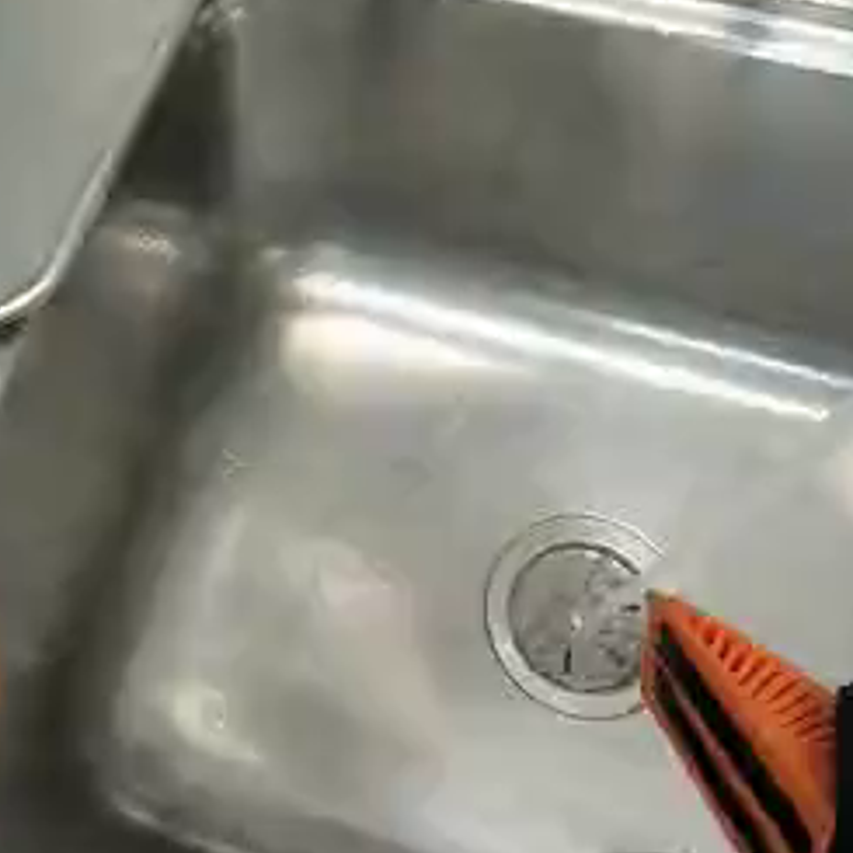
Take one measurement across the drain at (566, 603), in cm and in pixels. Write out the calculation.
Actual span ≈ 11.0 cm
Endpoints: (555, 709), (577, 515)
Span in pixels = √((577 - 555)² + (709 - 515)²) = 195 px
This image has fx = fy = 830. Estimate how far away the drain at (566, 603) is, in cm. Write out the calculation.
Depth = focal length × actual span / span in pixels = 830 × 11.0 / 195 = 46.8 cm
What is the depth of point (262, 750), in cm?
45.1
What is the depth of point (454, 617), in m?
0.476
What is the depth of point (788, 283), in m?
0.437
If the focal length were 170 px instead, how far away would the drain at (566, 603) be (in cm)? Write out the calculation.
Depth = focal length × actual span / span in pixels = 170 × 11.0 / 195 = 9.6 cm
